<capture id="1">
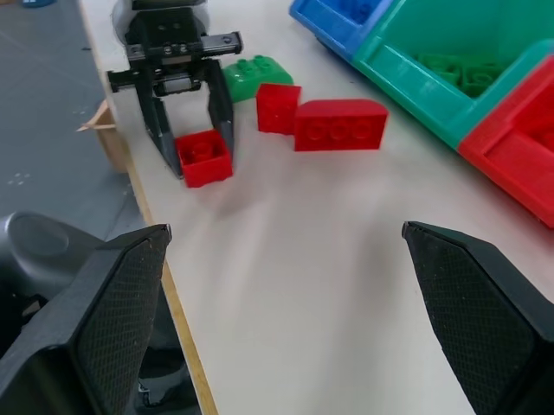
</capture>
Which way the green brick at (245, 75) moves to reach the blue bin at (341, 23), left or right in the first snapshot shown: right.
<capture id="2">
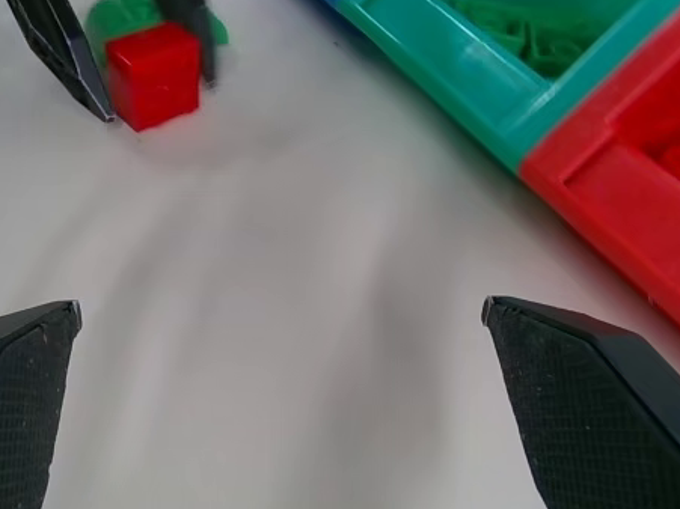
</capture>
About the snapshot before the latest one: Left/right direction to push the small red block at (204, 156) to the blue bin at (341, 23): right.
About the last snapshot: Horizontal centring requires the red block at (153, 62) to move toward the right.
